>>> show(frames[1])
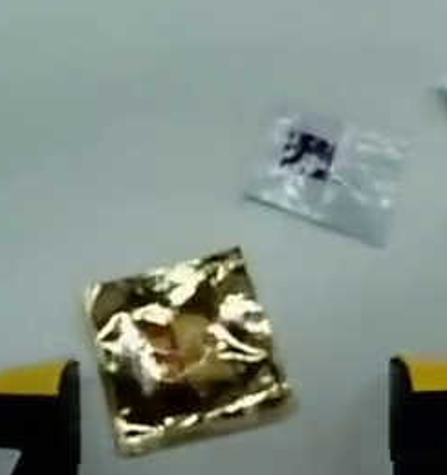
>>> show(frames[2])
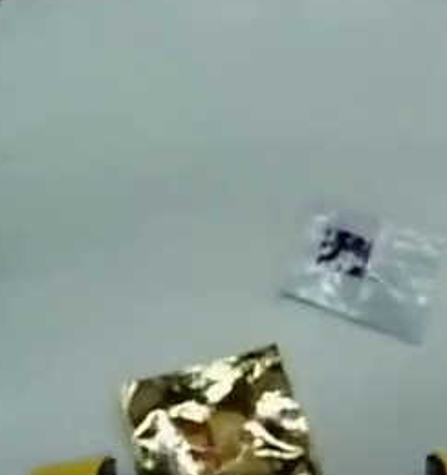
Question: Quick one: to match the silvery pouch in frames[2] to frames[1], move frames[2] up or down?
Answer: up

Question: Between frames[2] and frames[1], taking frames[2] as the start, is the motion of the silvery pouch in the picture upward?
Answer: yes

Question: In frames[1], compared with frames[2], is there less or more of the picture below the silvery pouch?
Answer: more

